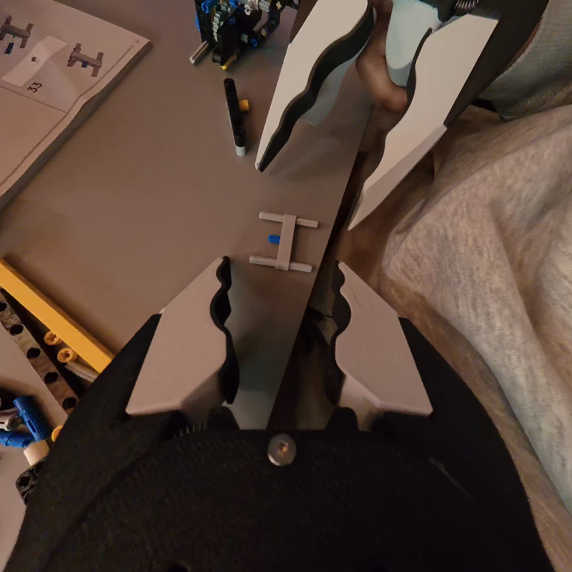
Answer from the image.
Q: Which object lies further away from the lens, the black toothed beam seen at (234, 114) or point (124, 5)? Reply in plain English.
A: That's point (124, 5).
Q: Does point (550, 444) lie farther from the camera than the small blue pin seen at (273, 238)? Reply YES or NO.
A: NO
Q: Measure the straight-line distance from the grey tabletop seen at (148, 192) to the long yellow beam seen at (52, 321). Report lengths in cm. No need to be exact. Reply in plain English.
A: 9 centimeters
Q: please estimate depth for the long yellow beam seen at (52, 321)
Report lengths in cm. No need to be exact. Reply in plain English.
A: Maybe 13 centimeters.
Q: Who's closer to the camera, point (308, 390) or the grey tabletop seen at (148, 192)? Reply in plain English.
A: I'd say point (308, 390).
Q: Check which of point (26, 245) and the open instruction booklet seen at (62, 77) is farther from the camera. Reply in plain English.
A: The open instruction booklet seen at (62, 77) is the more distant one.
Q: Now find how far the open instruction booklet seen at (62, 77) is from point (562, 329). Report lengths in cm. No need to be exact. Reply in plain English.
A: It's about 33 centimeters.
